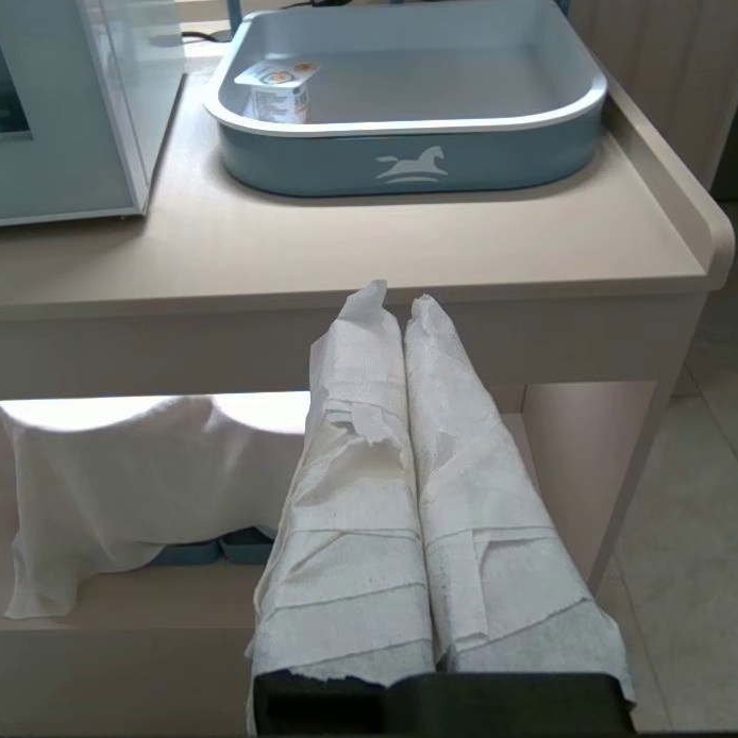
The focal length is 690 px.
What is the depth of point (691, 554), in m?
1.313
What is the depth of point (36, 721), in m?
1.031
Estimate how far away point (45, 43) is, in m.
0.465
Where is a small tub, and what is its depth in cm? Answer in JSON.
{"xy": [457, 86], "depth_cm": 73.7}
